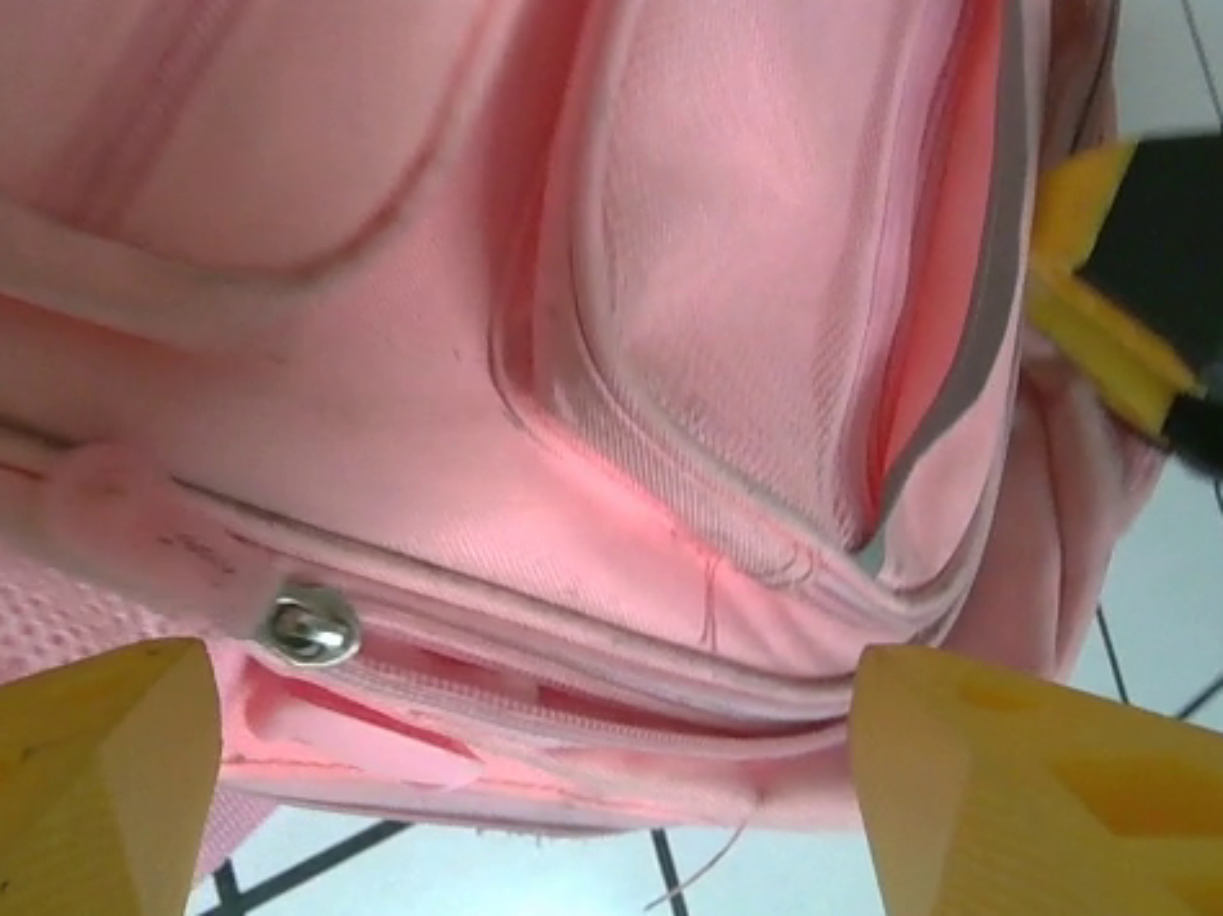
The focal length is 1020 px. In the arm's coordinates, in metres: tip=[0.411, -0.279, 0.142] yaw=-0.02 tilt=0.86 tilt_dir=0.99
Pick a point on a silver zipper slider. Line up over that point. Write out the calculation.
Silver zipper slider: at (310, 623)
Spot straight below the gripper: (351, 658)
Gap right in the picture ≈ -0.006 m
Gap up in the picture ≈ 0.005 m
Picture right, in the arm's axes = (cos(yaw), sin(yaw)) = (cos(-0.02), sin(-0.02)) = (1.000, -0.020)
Picture up, in the arm's axes = (-sin(yaw), cos(yaw)) = (0.020, 1.000)
Move = gap right × picture right + gap up × picture up = -0.006 × (1.000, -0.020) + 0.005 × (0.020, 1.000) = (-0.006, 0.005) m
New position = tip + move = (0.411, -0.279) + (-0.006, 0.005) = (0.405, -0.274) m
Length of the move = √((-0.006)² + 0.005²) = 0.008 m
Already lined up (within 0.02 m)? 0.008 < 0.02, so yes
